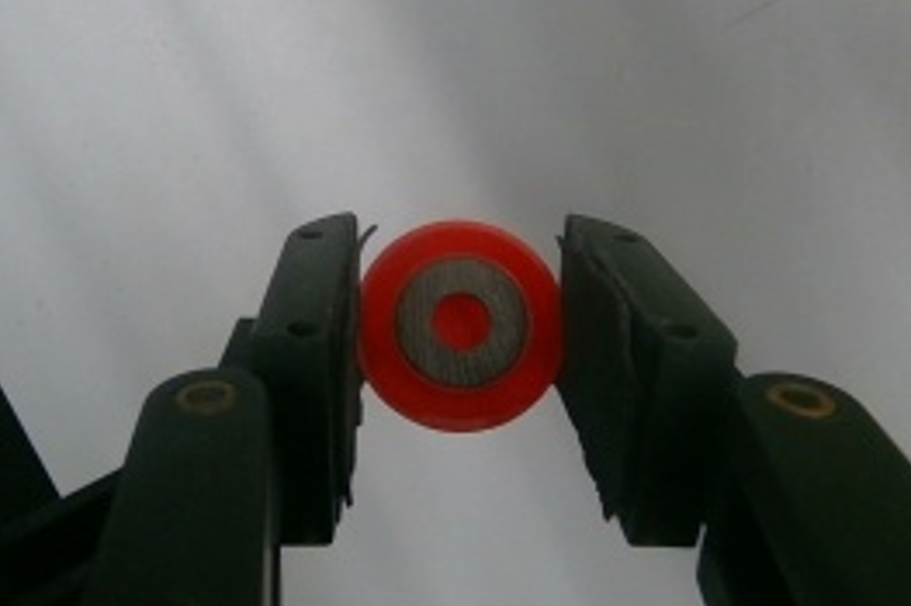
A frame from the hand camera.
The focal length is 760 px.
1. I'm curious how wide the small red wheel at 458,292 is.
2.3 cm.
2. From this vantage point, how far off is the small red wheel at 458,292?
8.9 cm.
